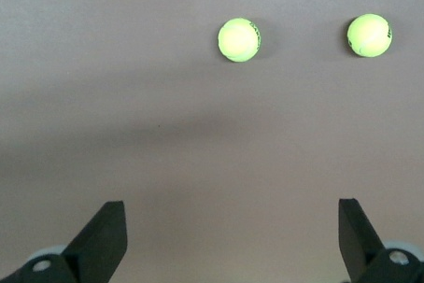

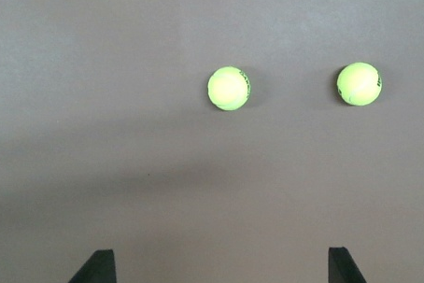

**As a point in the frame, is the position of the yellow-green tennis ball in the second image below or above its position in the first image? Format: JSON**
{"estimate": "below"}

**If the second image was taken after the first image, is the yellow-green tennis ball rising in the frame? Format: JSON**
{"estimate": "no"}

